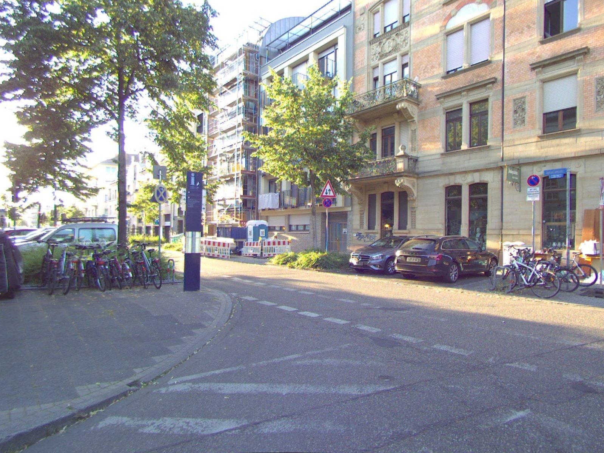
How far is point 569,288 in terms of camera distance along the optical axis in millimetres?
10597

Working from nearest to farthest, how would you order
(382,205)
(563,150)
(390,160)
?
(563,150)
(390,160)
(382,205)

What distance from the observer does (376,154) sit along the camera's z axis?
2213cm

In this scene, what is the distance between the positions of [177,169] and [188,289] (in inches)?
980

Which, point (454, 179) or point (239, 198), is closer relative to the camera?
point (454, 179)

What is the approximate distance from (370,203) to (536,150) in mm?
8967

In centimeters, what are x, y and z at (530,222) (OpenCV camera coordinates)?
(946, -15, 1581)

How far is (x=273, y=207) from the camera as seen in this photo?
96.7 ft

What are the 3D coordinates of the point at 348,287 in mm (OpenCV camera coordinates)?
(1245, 1581, 10042)

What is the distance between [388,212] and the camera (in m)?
24.7

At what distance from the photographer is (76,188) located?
24618 mm

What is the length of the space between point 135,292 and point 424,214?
15.5 meters

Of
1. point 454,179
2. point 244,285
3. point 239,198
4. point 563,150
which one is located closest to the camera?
point 244,285

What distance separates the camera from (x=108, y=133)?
14720 millimetres

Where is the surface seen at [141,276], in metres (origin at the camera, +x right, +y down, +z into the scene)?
(-4.28, 1.27, 9.71)

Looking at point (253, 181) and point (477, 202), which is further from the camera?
point (253, 181)

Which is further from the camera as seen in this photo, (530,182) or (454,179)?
(454,179)

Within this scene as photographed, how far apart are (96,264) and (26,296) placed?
5.07 ft

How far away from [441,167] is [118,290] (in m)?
15.9

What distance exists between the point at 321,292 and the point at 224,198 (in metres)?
25.8

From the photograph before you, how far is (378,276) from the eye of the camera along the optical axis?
13.2 m

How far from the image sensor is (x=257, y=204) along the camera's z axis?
1196 inches

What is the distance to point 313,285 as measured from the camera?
33.5ft
